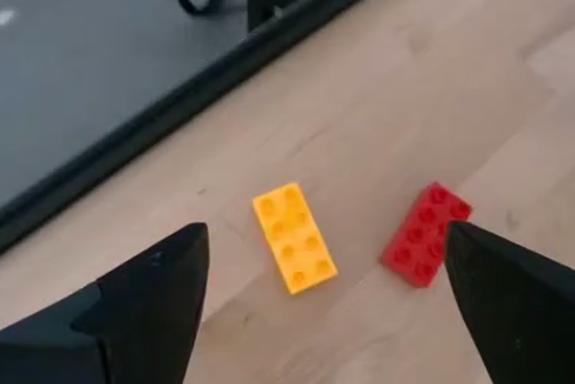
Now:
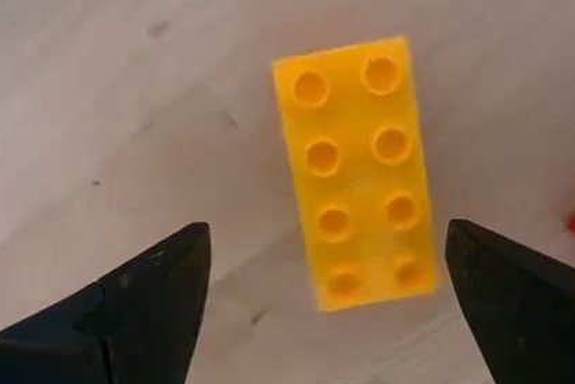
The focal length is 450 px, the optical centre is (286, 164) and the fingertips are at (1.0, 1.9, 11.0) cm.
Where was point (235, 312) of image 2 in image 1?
[234, 318]
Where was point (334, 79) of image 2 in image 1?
[274, 199]
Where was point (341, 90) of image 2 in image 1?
[278, 202]
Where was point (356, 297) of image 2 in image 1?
[304, 281]
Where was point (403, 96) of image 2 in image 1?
[300, 201]
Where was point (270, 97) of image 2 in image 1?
[251, 212]
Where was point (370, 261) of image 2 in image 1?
[304, 264]
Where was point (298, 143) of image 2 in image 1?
[267, 222]
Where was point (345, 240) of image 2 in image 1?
[294, 257]
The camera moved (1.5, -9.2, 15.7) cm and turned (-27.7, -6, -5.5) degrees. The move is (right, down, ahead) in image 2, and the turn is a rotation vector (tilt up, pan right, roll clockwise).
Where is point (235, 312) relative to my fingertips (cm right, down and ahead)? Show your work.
Match in image 1: (234, 318)
Lens distortion: small
With the camera's turn undone = (234, 318) rotated by (27.7, 6, 5.5) degrees = (280, 91)
Shift in y = 91 - 312 = -221 px
Pixels from centre = 91 - 164 = -73 px
Depth = (focal length · move down - pixels from centre · move ahead) / shift = (450 · (-9.2) - (-73) · 15.7) / (-221) = (-4140 - (-1146.1)) / (-221) = -2993.9 / (-221) = 13.5 cm
Right of the camera = (x - centre x) · depth / focal length = (235 - 286) · 13.5 / 450 = -1.5 cm
Down from the camera = (y - centre y) · depth / focal length = (312 - 164) · 13.5 / 450 = 4.4 cm
Offset = (right, down, depth) - fingertips = (-1.5, 4.4, 13.5) - (1.0, 1.9, 11.0) = (-2.5, 2.5, 2.5) cm
Would the fingertips close on that exact spot? no
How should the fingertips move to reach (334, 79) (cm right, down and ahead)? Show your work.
Match in image 1: (274, 199)
Lens distortion: small
With the camera's turn undone = (274, 199) rotated by (27.7, 6, 5.5) degrees = (331, -28)
Shift in y = -28 - 79 = -107 px
Pixels from centre = -28 - 164 = -192 px
Depth = (focal length · move down - pixels from centre · move ahead) / shift = (450 · (-9.2) - (-192) · 15.7) / (-107) = (-4140 - (-3014.4)) / (-107) = -1125.6 / (-107) = 10.5 cm
Right of the camera = (x - centre x) · depth / focal length = (334 - 286) · 10.5 / 450 = 1.1 cm
Down from the camera = (y - centre y) · depth / focal length = (79 - 164) · 10.5 / 450 = -2.0 cm
Offset = (right, down, depth) - fingertips = (1.1, -2.0, 10.5) - (1.0, 1.9, 11.0) = (0.1, -3.9, -0.5) cm
Would the fingertips close on that exact spot? no
